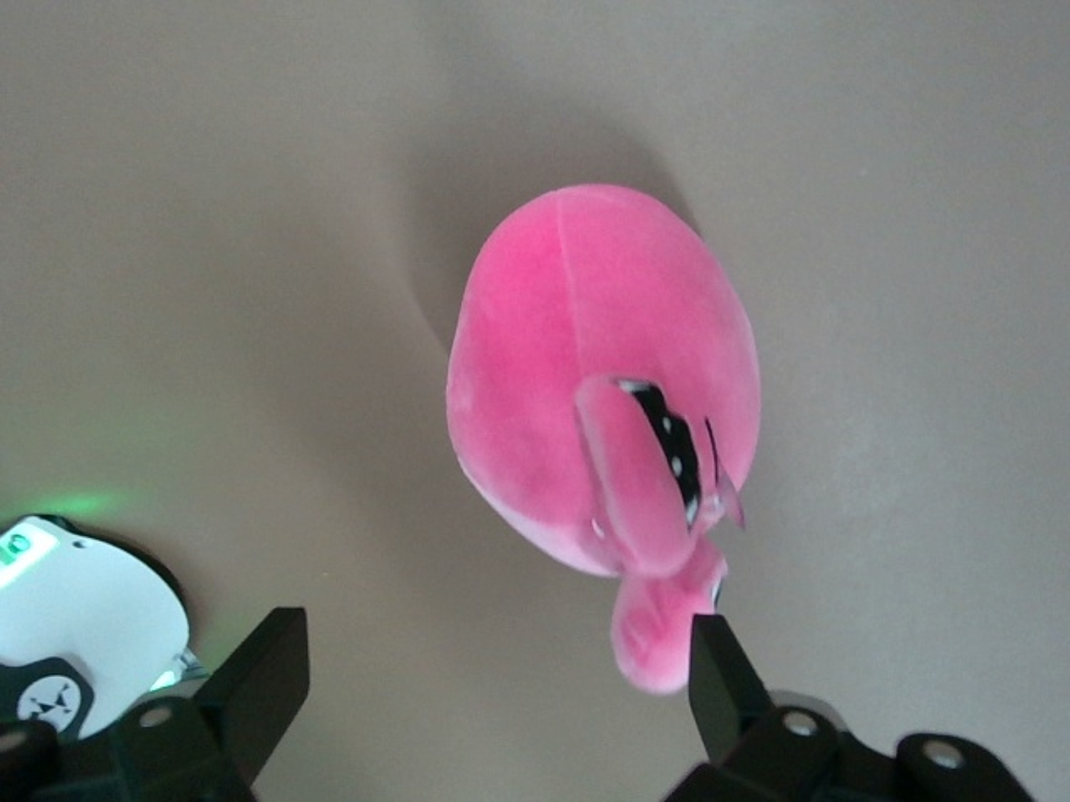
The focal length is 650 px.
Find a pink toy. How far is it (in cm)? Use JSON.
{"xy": [604, 405], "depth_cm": 19.2}
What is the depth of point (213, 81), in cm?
33.3
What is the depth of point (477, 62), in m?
0.312
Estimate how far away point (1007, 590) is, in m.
0.404
